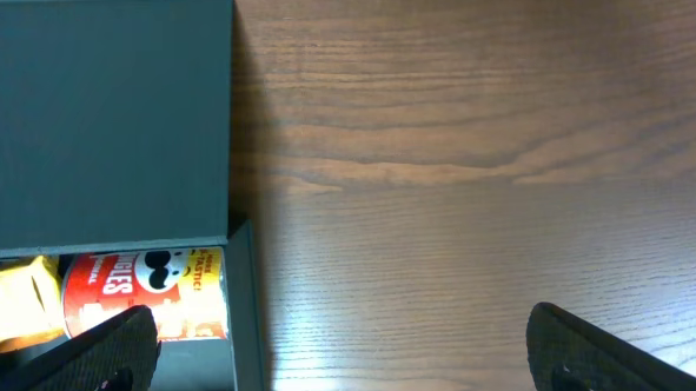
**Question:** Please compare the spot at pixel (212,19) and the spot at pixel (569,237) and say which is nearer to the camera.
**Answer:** The spot at pixel (212,19).

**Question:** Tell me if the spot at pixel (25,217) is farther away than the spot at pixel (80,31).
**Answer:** No.

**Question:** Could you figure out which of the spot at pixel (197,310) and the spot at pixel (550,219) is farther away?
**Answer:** The spot at pixel (550,219).

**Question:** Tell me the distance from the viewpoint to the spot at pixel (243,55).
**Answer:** About 28.0 centimeters.

